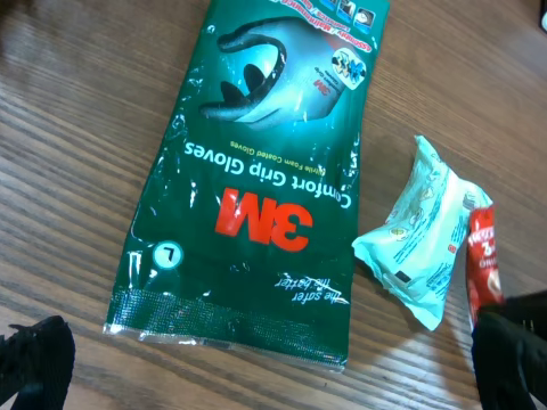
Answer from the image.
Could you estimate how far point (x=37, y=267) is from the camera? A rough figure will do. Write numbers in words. nineteen centimetres
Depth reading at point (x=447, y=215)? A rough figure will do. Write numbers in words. twenty-four centimetres
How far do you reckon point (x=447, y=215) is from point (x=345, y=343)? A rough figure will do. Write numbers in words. eleven centimetres
